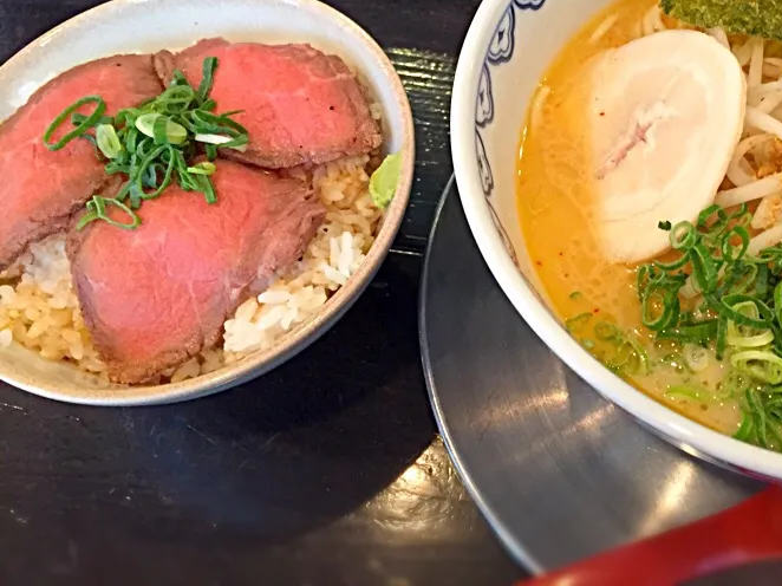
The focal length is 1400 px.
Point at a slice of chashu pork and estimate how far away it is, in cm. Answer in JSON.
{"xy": [660, 136], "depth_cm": 37.8}
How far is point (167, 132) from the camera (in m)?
0.400
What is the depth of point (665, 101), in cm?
38.3
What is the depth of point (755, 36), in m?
0.397
